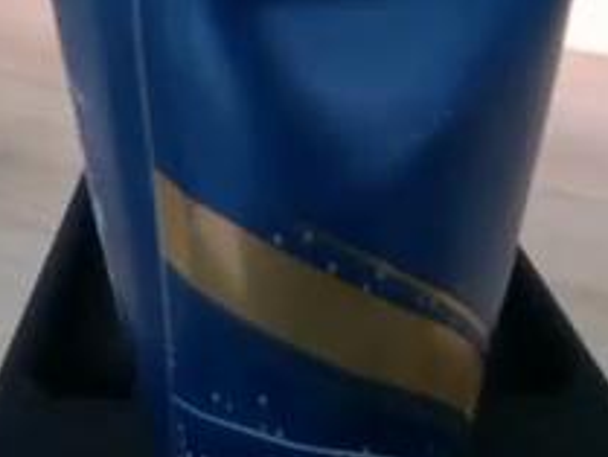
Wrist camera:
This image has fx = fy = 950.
Find the distance between the point at (240, 350) and the camera. Give it in millimetres. A rough figure will do. Don't use digits.
sixty-two millimetres
Tell me how far into the scene the point at (10, 213) sits, measured from the camera. Give it in millimetres. A rough figure will do. Don't use digits.
three hundred seventy-four millimetres
the depth at the point at (600, 155)? Give it in millimetres. A rough figure will do. Don't use digits.
four hundred six millimetres
What is the distance between the camera and the point at (39, 408)? Give it in millimetres. A rough figure will do. Don't use digits.
seventy-seven millimetres
Camera distance of the point at (379, 327)? Give it in millimetres. A rough figure will do. Don't use digits.
sixty-three millimetres
What depth would a depth sensor at the camera report for the point at (592, 408)? Give it in millimetres. A rough figure will do. Don't use digits.
eighty-one millimetres
Does the point at (205, 339) fall at a range of less than 120 millimetres from the camera? True or false?
true
